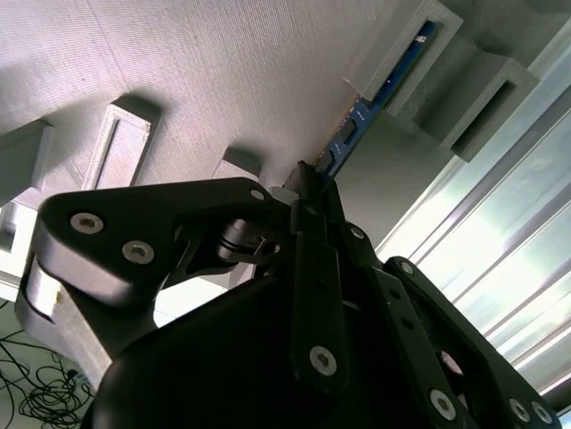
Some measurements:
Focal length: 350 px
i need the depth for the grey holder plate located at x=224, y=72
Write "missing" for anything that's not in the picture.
About 13.7 cm.
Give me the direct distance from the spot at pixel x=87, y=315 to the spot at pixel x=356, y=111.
About 11.0 cm.
